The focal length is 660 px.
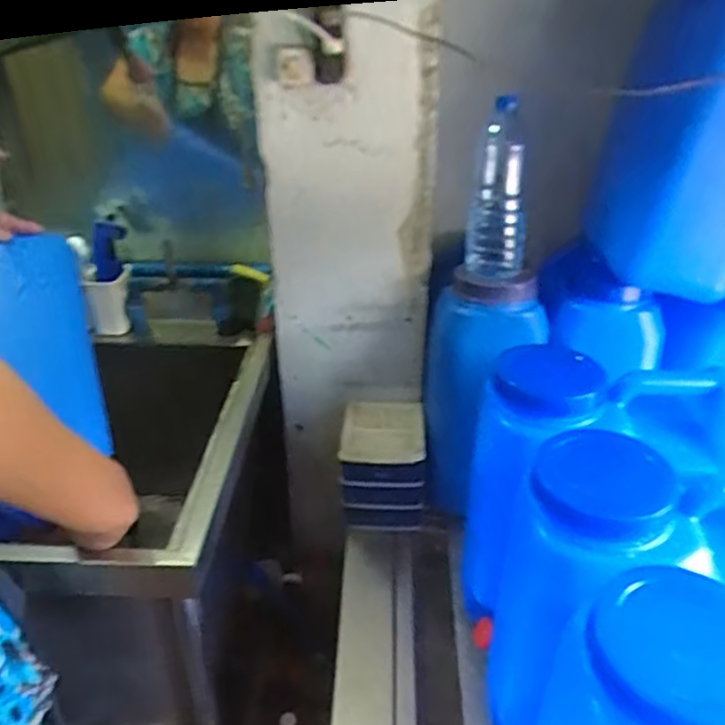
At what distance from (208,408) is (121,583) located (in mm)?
558

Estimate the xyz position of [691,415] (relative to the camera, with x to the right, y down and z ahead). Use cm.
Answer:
(36.6, 5.9, 73.9)

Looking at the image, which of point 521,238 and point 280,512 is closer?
point 521,238

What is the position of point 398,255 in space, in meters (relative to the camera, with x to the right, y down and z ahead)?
(0.056, -0.167, 1.035)

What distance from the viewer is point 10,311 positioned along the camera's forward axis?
98.0cm

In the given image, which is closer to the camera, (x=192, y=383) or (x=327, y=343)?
(x=327, y=343)

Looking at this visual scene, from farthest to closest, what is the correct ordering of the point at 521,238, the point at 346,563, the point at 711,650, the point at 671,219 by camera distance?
the point at 346,563
the point at 521,238
the point at 671,219
the point at 711,650

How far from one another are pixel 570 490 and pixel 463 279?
44.2cm

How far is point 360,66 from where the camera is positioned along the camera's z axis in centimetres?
87.7

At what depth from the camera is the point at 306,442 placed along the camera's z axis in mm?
1216

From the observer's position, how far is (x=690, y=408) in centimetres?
73.8

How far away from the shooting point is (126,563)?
746mm

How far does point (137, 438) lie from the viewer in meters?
1.34

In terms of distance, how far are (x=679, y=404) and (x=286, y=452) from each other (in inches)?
27.49

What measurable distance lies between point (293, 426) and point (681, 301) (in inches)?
25.95

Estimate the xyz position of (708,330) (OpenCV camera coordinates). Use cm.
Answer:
(48.1, -4.4, 92.2)

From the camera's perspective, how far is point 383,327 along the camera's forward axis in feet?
3.62

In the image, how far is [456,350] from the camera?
0.99 m

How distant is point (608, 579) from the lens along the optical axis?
48.3cm

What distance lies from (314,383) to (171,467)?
407mm

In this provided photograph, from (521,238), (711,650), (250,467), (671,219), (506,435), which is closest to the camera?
(711,650)

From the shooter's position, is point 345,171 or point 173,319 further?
point 173,319

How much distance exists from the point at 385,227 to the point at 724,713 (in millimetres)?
768
